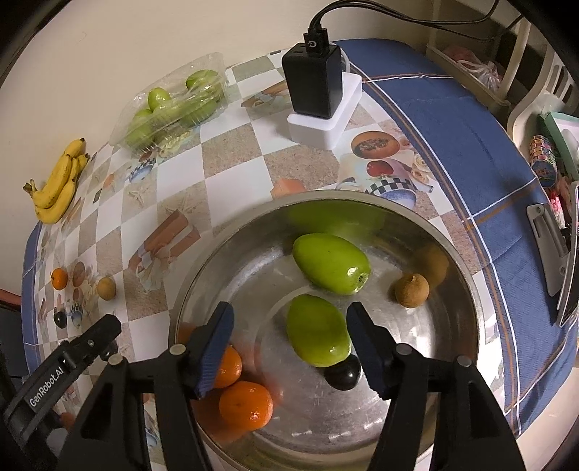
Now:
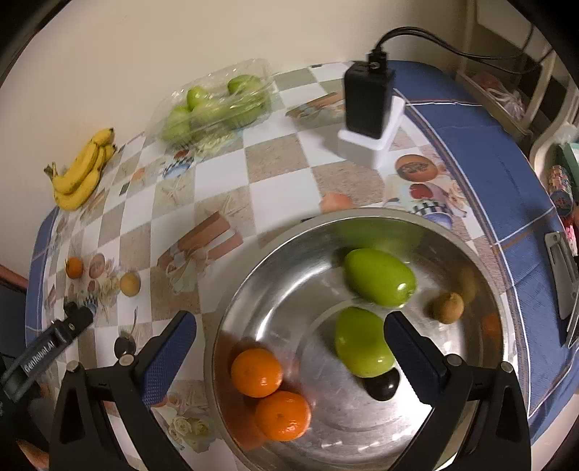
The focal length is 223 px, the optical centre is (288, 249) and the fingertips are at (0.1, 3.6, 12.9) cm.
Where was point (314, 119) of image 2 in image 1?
[268, 106]
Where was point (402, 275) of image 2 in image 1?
[351, 259]
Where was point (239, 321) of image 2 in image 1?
[197, 315]
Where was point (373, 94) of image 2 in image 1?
[314, 73]
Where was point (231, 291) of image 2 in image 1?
[186, 286]
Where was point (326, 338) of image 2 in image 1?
[282, 327]
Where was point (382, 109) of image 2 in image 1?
[327, 88]
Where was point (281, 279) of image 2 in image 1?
[235, 270]
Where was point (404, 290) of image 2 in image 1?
[354, 275]
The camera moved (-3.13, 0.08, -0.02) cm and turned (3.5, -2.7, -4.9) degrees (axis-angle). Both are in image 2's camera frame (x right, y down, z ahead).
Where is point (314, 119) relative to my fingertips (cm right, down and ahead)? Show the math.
Same point in image 1: (268, 106)
Lens distortion: too large to triangulate
Estimated depth: about 24.7 cm
Right of the camera: about 3.3 cm
Down from the camera: about -16.5 cm
Offset = (right, down, depth) - fingertips = (3.3, -16.5, 24.7) - (0.1, 3.6, 12.9) = (3.2, -20.1, 11.8) cm
Would closing now pinch that exact spot? no
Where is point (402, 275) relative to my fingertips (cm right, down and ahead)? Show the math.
Same point in image 1: (351, 259)
Lens distortion: too large to triangulate
Estimated depth: about 13.6 cm
Right of the camera: about 7.7 cm
Down from the camera: about 1.8 cm
Offset = (right, down, depth) - fingertips = (7.7, 1.8, 13.6) - (0.1, 3.6, 12.9) = (7.6, -1.8, 0.7) cm
Would closing now pinch that exact spot? no
